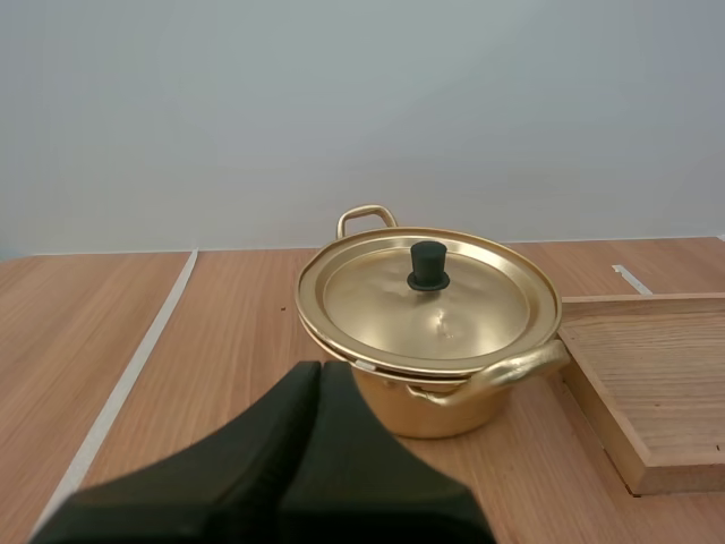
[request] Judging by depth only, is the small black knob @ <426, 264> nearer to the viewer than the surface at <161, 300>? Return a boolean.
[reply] True
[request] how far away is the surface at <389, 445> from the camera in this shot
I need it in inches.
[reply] Around 3.0 inches.
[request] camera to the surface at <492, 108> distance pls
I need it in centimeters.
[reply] Around 42.8 centimeters.
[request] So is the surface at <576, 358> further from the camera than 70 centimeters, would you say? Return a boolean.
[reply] False
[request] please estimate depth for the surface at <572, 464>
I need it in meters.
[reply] Around 0.256 meters.
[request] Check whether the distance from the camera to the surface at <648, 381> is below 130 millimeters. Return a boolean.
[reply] False
